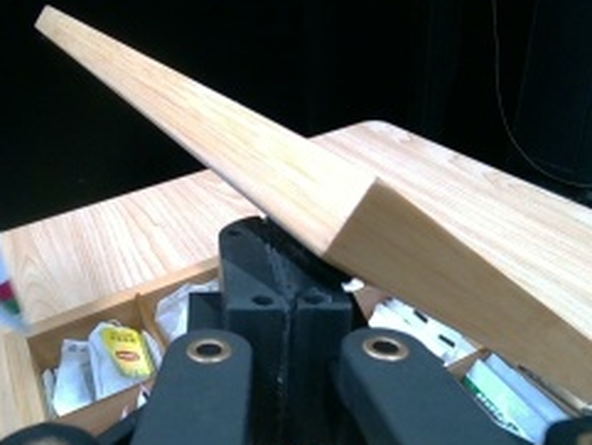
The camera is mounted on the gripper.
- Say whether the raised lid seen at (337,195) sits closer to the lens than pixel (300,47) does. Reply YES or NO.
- YES.
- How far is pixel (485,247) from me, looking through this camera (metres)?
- 0.470 m.
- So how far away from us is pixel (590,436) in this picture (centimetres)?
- 6.0 cm.
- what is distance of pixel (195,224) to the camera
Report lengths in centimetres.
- 51.6 cm.
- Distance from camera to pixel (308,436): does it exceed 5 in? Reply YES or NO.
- NO.
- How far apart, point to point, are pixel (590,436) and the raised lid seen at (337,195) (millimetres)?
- 38 mm.
